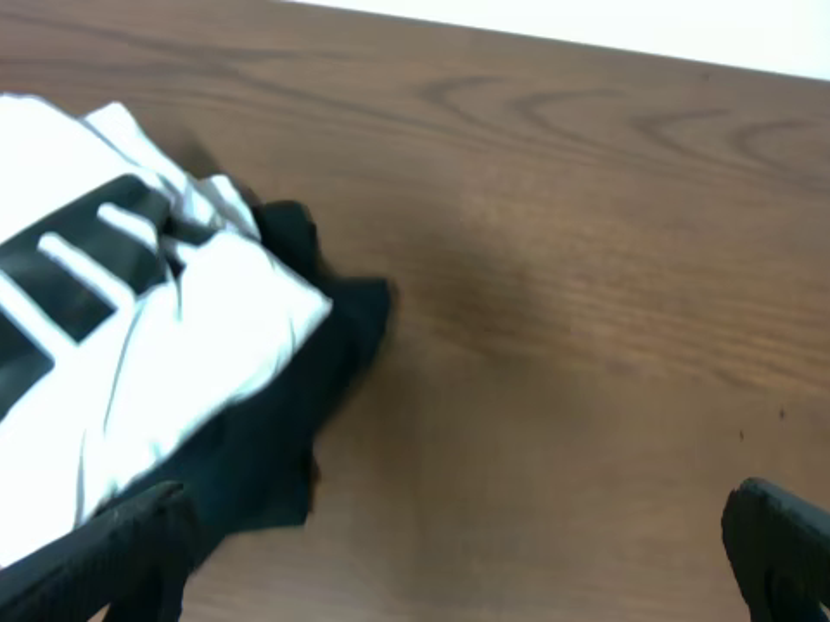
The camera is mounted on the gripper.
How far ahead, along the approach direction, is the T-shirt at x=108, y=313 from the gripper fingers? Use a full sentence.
The gripper's remaining advance to be level with the T-shirt at x=108, y=313 is 133 mm.
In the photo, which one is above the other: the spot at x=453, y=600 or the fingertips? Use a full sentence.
The fingertips appear above the spot at x=453, y=600 in the photo.
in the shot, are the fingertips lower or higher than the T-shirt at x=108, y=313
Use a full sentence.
In the shot, the fingertips appear lower than the T-shirt at x=108, y=313.
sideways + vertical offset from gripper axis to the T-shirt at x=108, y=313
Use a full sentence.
The sideways and vertical offset from the gripper's axis to the T-shirt at x=108, y=313 is 145 mm left and 29 mm down.
